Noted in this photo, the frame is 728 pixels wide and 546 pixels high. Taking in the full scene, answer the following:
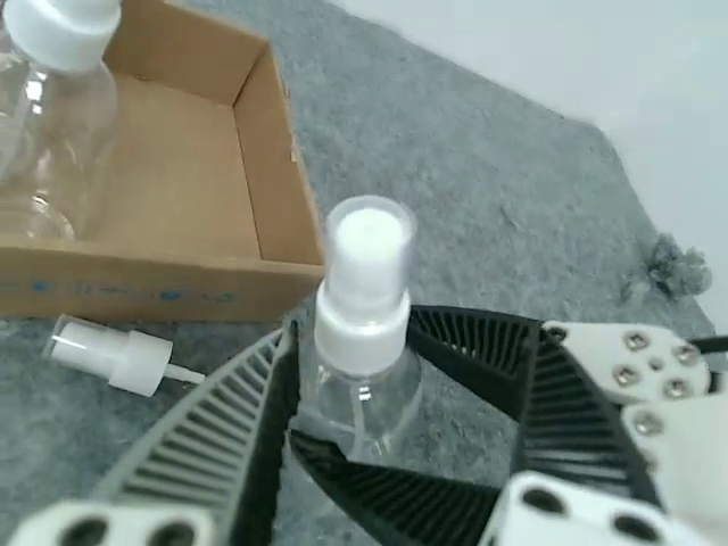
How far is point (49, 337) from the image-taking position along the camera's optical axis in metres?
0.197

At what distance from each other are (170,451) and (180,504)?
0.039 feet

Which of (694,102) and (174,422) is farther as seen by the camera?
(694,102)

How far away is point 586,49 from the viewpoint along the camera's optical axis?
63.6 cm

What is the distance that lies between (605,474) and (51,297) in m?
0.200

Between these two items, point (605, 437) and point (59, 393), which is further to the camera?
point (59, 393)

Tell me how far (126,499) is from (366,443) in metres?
0.080

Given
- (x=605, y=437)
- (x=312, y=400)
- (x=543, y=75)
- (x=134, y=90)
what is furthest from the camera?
(x=543, y=75)

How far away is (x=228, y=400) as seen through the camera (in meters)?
0.102

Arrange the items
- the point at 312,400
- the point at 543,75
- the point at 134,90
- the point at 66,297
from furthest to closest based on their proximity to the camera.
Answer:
1. the point at 543,75
2. the point at 134,90
3. the point at 66,297
4. the point at 312,400

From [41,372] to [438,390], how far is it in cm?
19.4

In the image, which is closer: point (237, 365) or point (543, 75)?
point (237, 365)

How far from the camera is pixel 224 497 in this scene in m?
0.082

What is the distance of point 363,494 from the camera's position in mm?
121

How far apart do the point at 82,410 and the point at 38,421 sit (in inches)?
0.55

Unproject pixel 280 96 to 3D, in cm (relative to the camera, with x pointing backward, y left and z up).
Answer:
(-30.5, 4.8, 10.8)

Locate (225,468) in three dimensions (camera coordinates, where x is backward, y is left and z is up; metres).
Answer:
(-0.087, 0.023, -0.032)

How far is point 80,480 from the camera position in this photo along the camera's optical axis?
175 mm

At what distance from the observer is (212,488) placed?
0.083 m

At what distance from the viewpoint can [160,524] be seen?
0.234 feet

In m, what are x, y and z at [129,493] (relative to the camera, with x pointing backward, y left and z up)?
(-0.081, 0.036, -0.033)

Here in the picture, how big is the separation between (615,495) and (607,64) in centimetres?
71.5

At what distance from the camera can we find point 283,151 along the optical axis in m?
0.293
